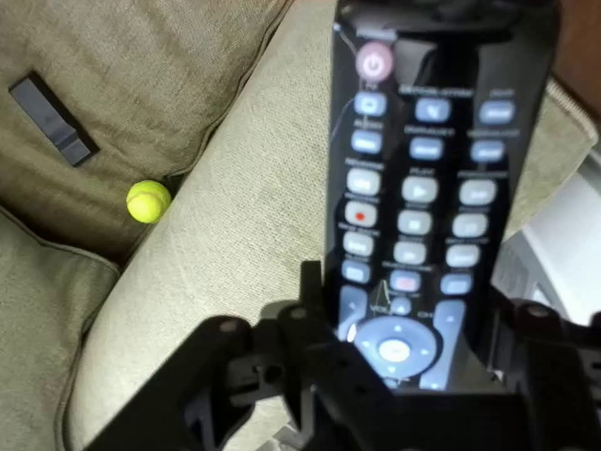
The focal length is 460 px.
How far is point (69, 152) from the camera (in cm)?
66.5
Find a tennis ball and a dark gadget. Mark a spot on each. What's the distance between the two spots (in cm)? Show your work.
Tennis ball: at (148, 202), depth ≈ 68.6 cm
Dark gadget: at (41, 109), depth ≈ 63.9 cm
Difference across the image ≈ 18.3 cm
Depth difference = 68.6 − 63.9 = 4.7 cm
Distance = √(difference across the image² + depth difference²) = √(18.3² + 4.7²) = 18.9 cm
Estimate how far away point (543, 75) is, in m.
0.10
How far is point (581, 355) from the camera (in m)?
0.12
